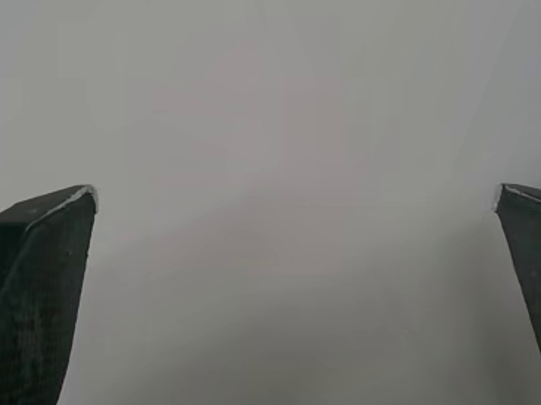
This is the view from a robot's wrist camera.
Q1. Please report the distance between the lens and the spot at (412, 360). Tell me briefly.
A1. The spot at (412, 360) has a depth from the camera of 11.0 centimetres.

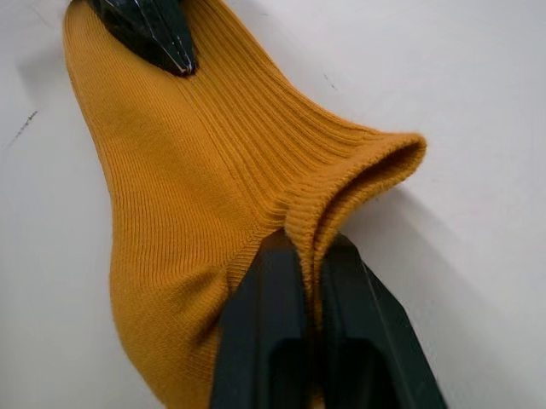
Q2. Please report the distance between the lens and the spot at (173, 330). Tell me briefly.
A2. The spot at (173, 330) has a depth from the camera of 7.7 centimetres.

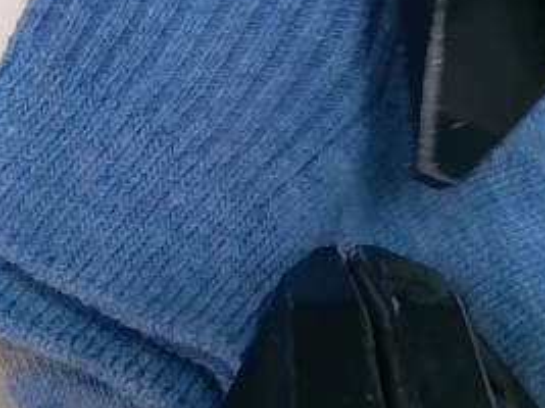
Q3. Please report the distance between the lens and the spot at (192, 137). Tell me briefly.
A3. The spot at (192, 137) has a depth from the camera of 9.1 centimetres.

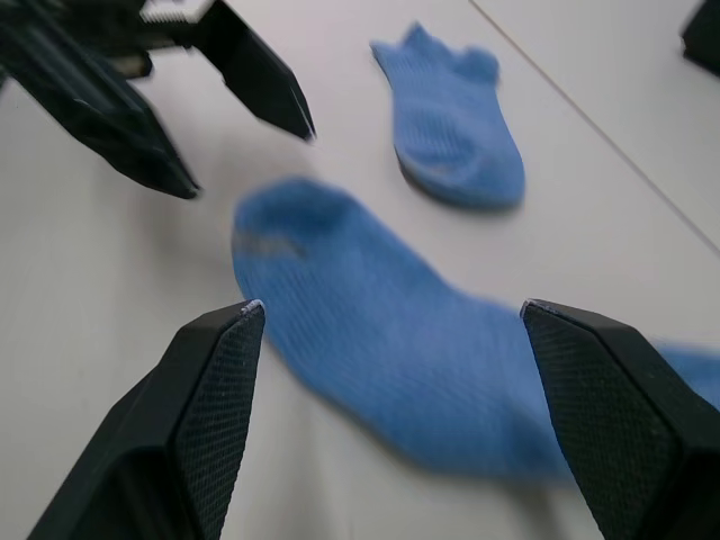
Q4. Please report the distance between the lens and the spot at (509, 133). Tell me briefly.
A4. The spot at (509, 133) has a depth from the camera of 27.5 centimetres.

